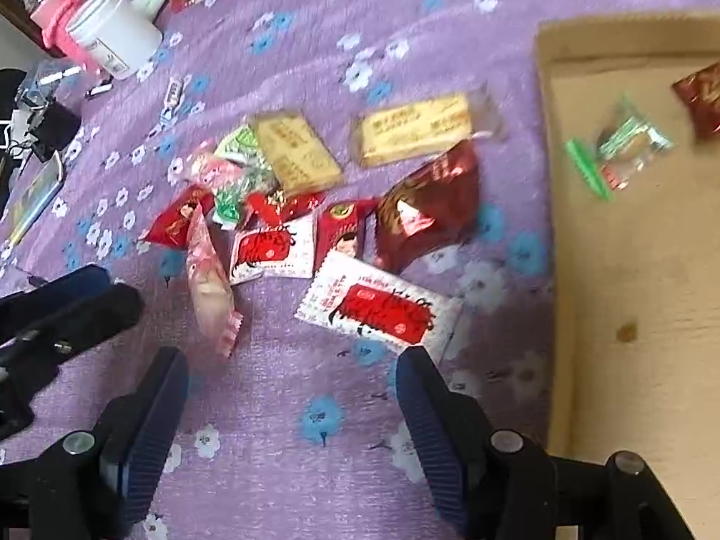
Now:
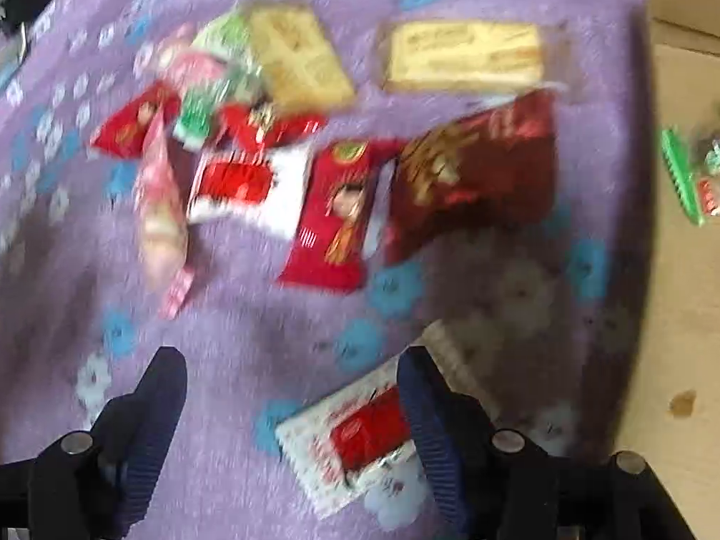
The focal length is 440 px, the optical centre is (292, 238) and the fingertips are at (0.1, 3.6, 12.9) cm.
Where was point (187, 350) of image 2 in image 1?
[241, 378]
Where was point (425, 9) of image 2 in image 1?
[384, 100]
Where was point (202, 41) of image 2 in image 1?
[222, 150]
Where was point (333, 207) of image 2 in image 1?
[336, 251]
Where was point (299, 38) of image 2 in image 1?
[295, 138]
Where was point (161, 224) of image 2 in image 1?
[211, 286]
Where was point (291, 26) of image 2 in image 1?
[288, 130]
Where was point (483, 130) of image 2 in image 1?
[430, 176]
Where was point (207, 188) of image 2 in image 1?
[244, 256]
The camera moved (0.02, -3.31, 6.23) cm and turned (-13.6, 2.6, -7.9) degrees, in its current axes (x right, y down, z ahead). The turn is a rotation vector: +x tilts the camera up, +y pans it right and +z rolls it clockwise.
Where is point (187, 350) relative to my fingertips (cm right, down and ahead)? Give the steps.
In image 1: (241, 378)
Lens distortion: small
With the camera's turn undone = (241, 378) rotated by (13.6, -2.6, 7.9) degrees = (212, 261)
Shift in y = 261 − 350 = -89 px
Pixels from centre = 261 − 238 = 23 px
Depth = (focal length × move down − pixels from centre × move ahead) ÷ shift = (440 × (-3.31) − 23 × 6.23) ÷ (-89) = (-1456.4 − 143.29) ÷ (-89) = -1599.69 ÷ (-89) = 18.0 cm
Right of the camera ≈ -4.5 cm
Down from the camera ≈ 4.8 cm
Offset = (right, down, depth) − fingertips = (-4.5, 4.8, 18.0) − (0.1, 3.6, 12.9) = (-4.6, 1.2, 5.1) cm
Is that point where the fingertips would close? no
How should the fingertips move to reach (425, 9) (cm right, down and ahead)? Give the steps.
In image 1: (384, 100)
Lens distortion: too large to triangulate
Estimated depth ≈ 18.8 cm
Right of the camera ≈ 6.5 cm
Down from the camera ≈ -11.3 cm
Offset = (right, down, depth) − fingertips = (6.5, -11.3, 18.8) − (0.1, 3.6, 12.9) = (6.4, -14.9, 5.9) cm
Is that point where the fingertips would close? no
